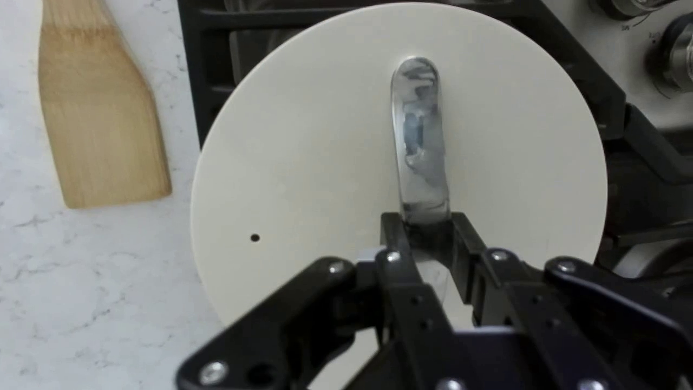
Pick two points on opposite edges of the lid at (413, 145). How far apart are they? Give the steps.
Actual size ≈ 17.4 cm
Opposite edges: (193, 183), (591, 115)
Apparent size = √((591 − 193)² + (183 − 115)²) = 404 px
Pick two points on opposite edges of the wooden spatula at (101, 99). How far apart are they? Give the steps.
Actual size ≈ 5.9 cm
Opposite edges: (42, 112), (149, 89)
Apparent size = √((149 − 42)² + (112 − 89)²) = 109 px
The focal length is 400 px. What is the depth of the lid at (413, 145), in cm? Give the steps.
Distance = focal length × actual size / apparent size = 400 × 17.4 / 404 = 17.2 cm
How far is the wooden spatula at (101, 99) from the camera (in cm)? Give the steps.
Distance = focal length × actual size / apparent size = 400 × 5.9 / 109 = 21.7 cm
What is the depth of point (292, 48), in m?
0.16
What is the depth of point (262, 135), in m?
0.17
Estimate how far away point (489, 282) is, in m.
0.12
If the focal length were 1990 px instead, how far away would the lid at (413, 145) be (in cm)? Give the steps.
Distance = focal length × actual size / apparent size = 1990 × 17.4 / 404 = 85.7 cm
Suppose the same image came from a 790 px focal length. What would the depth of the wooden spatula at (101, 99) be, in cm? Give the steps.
Distance = focal length × actual size / apparent size = 790 × 5.9 / 109 = 42.8 cm
